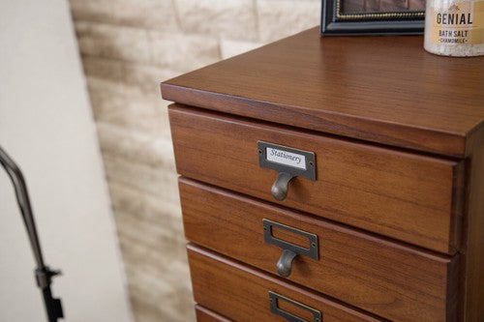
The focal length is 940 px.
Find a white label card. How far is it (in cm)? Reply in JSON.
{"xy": [286, 158], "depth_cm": 100.1}
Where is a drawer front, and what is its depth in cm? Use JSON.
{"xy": [338, 175], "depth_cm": 96.7}
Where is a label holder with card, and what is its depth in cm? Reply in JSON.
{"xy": [286, 165], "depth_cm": 100.4}
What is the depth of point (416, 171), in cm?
90.5
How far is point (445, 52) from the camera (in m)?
1.06
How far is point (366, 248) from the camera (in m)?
0.98
